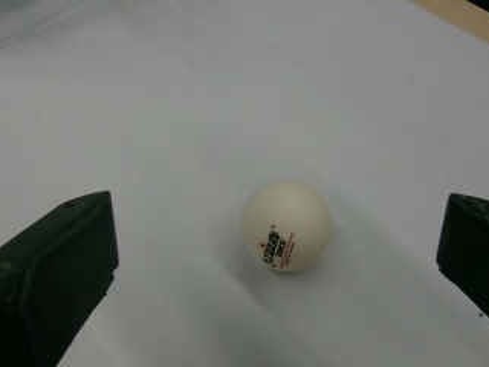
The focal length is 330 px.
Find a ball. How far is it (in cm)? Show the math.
Position in the image: (286, 225)
Opposite edges: (254, 193), (319, 258)
Apparent size = √((319 − 254)² + (258 − 193)²) = 92 px
Real size ≈ 3.8 cm
Distance from the camera = focal length × real size / apparent size = 330 × 3.8 / 92 = 13.6 cm
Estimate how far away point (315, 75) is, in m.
0.228
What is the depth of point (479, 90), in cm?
23.4
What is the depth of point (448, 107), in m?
0.223
